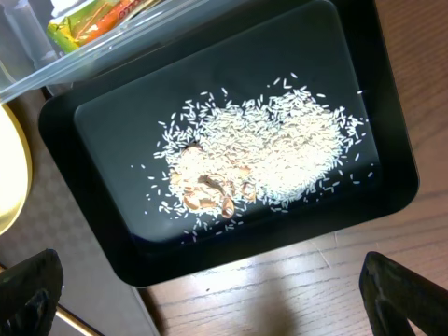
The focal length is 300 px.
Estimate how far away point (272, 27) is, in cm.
24.5
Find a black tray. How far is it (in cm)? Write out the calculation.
Pixel: (315, 38)
Edges: (68, 183), (394, 86)
Size in the image = sqrt((394 - 68)^2 + (183 - 86)^2) = 340 px
True size ≈ 27.4 cm
Depth = focal length * true size / size in the image = 300 * 27.4 / 340 = 24.2 cm
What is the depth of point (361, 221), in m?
0.256
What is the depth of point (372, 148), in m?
0.264
